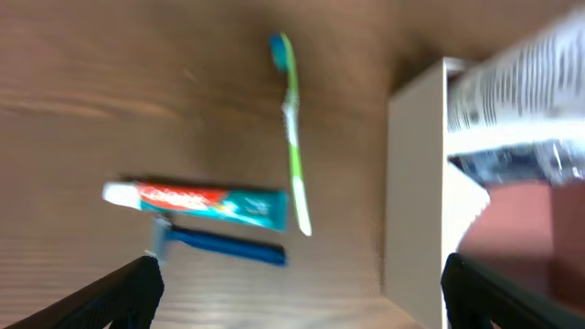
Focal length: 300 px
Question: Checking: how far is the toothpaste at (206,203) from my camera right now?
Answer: 24.7 centimeters or so.

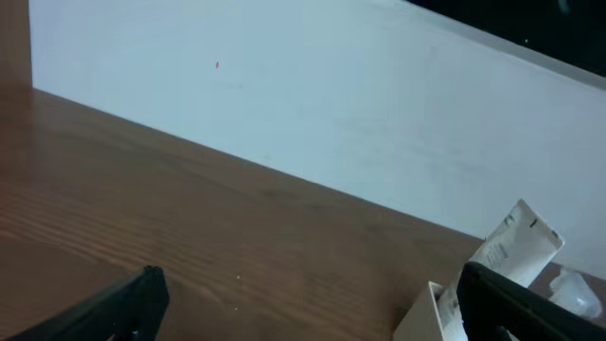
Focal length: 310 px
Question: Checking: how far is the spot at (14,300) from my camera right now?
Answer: 26.7 centimeters or so.

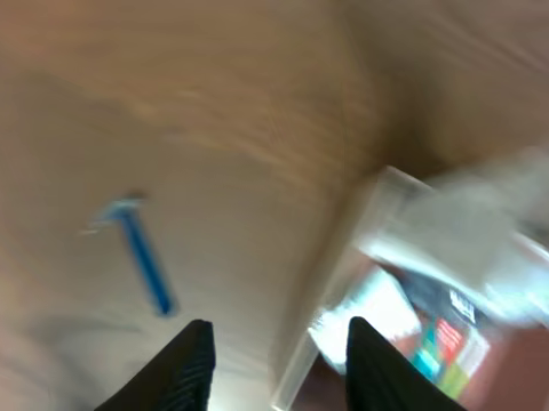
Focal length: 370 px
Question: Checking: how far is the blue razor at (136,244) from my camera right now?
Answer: 34.6 centimeters or so.

